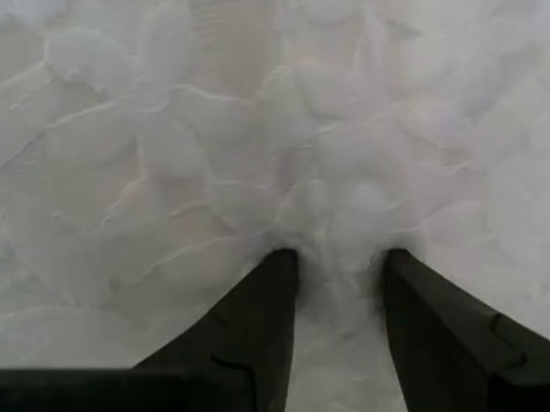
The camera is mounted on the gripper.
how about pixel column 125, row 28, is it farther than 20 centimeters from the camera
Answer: no
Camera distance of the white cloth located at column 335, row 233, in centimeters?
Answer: 9.8
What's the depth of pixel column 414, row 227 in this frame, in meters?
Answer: 0.100
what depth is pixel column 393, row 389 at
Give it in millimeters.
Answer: 107
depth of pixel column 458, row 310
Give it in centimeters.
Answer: 7.5
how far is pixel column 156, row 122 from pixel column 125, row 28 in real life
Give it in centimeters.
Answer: 1.8
